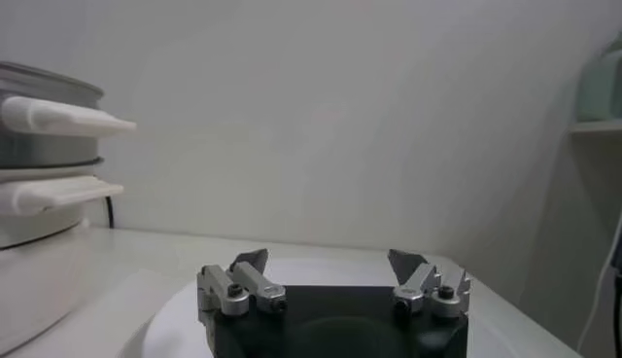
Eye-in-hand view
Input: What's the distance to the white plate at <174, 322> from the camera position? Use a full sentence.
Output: The white plate at <174, 322> lies at roughly 10.9 inches from the camera.
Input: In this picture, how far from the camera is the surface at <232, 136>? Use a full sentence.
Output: Measured from the camera, the surface at <232, 136> is 22.5 inches away.
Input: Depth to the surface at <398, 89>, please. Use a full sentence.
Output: By my estimate, the surface at <398, 89> is 22.3 inches from the camera.
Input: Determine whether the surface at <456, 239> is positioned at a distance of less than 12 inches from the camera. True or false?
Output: False
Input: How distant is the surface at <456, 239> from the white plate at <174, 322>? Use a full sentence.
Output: In the real scene, the white plate at <174, 322> and the surface at <456, 239> are separated by 20.3 inches, point to point.
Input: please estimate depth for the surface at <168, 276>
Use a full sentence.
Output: From the viewpoint of this photo, the surface at <168, 276> is 16.2 inches away.
